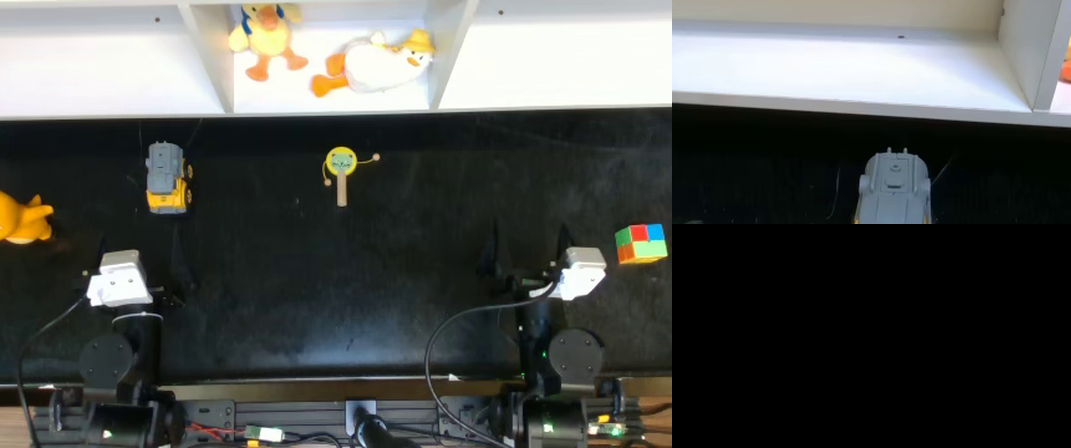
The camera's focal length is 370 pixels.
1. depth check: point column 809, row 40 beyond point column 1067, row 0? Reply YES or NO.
YES
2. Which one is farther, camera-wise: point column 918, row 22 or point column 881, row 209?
point column 918, row 22
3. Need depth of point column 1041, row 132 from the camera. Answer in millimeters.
421
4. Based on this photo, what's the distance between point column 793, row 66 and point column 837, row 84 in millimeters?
62
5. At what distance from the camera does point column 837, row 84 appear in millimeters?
327
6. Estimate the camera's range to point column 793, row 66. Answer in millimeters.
364
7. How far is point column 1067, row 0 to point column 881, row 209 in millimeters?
181
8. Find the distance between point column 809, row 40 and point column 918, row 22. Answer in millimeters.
136
